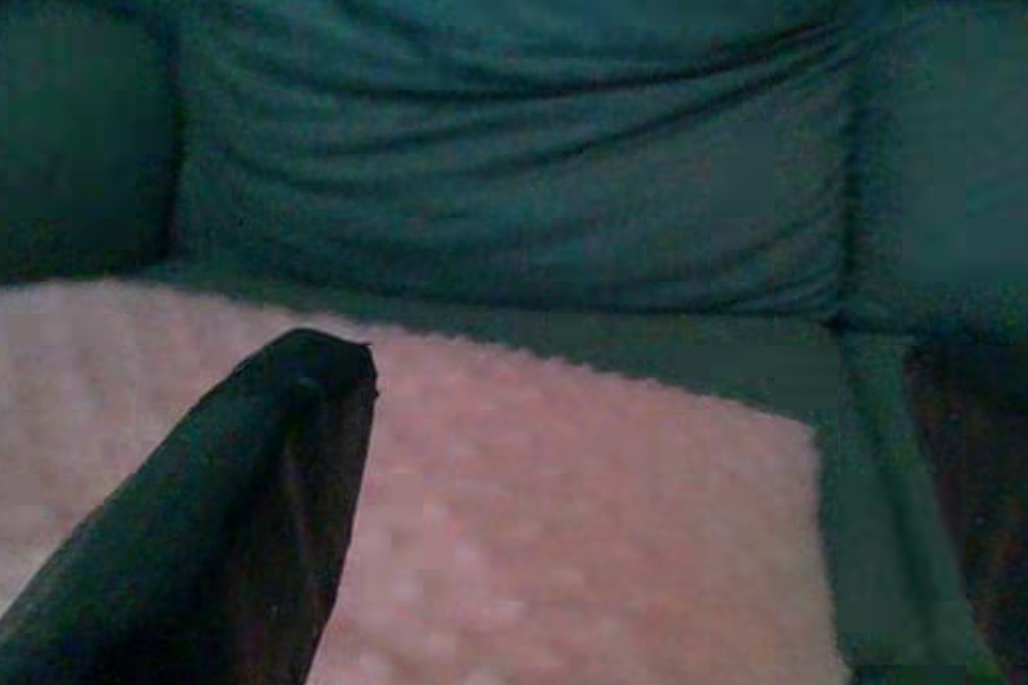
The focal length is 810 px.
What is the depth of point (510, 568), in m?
0.239
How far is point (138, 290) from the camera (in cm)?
34.8
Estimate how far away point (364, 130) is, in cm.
51.2
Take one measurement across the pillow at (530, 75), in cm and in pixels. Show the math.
Real span ≈ 46.2 cm
Edges: (180, 75), (849, 75)
Span in pixels = 849 - 180 = 669 px
